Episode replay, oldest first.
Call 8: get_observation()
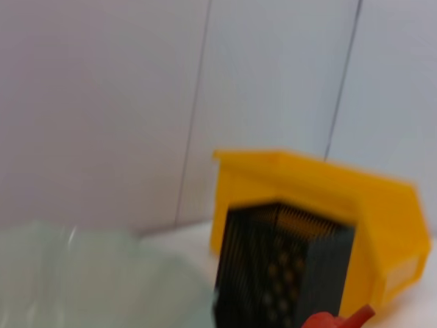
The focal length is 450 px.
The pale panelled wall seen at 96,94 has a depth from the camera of forty-seven centimetres.
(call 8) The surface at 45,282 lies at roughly thirty-six centimetres from the camera.
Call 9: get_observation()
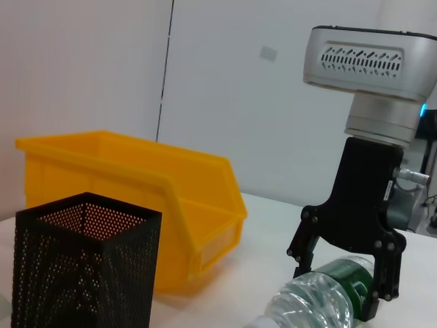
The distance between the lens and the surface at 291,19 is seventy-eight centimetres.
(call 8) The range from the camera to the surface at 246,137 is sixty-eight centimetres.
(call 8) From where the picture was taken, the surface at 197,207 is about sixty-four centimetres away.
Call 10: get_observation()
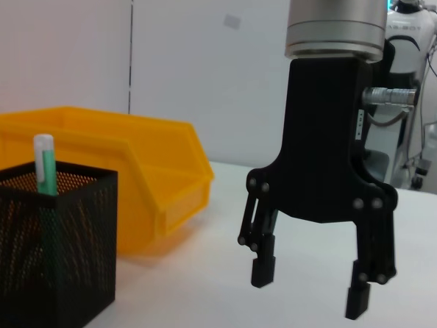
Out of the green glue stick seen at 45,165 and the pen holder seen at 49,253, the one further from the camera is the green glue stick.
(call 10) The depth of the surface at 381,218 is twenty-three centimetres.
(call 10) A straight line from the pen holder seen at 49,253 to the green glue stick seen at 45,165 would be eight centimetres long.
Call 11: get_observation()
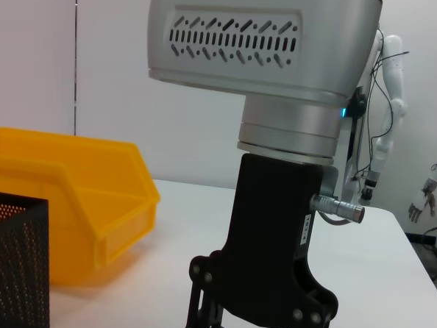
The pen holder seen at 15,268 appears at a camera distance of twenty-nine centimetres.
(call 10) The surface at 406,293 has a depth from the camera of forty-two centimetres.
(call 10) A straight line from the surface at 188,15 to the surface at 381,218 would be sixty-eight centimetres long.
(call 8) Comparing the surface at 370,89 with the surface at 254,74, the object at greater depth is the surface at 370,89.
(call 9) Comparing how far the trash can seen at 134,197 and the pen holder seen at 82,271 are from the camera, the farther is the trash can.
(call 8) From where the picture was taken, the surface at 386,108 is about eighty-three centimetres away.
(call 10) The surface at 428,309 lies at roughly forty centimetres from the camera.
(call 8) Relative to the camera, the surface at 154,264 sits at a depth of thirty-six centimetres.
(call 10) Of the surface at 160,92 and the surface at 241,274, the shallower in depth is the surface at 241,274.
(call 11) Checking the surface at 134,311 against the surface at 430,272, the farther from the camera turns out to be the surface at 430,272.
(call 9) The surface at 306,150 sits eighty-one centimetres from the camera.
